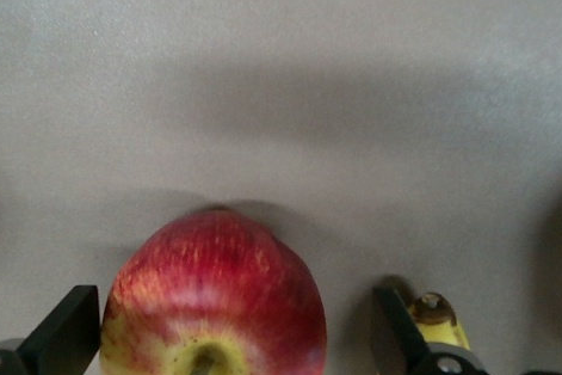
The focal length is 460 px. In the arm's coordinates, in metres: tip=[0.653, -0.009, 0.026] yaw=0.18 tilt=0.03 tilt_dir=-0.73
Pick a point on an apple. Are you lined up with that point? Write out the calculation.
Apple: at (215, 318)
Going straight down, the gripper lands at: (234, 312)
Gap right in the picture: about -0.004 m
Gap up in the picture: about 0.015 m
Picture right, in the arm's axes = (cos(yaw), sin(yaw)) = (cos(0.18), sin(0.18)) = (0.984, 0.179)
Picture up, in the arm's axes = (-sin(yaw), cos(yaw)) = (-0.179, 0.984)
Move = gap right * picture right + gap up * picture up = -0.004 * (0.984, 0.179) + 0.015 * (-0.179, 0.984) = (-0.007, 0.014) m
New position = tip + move = (0.653, -0.009) + (-0.007, 0.014) = (0.646, 0.005) m
Distance to move = sqrt((-0.007)^2 + 0.014^2) = 0.016 m
Lined up (within 0.02 m)? 0.016 < 0.02, so yes
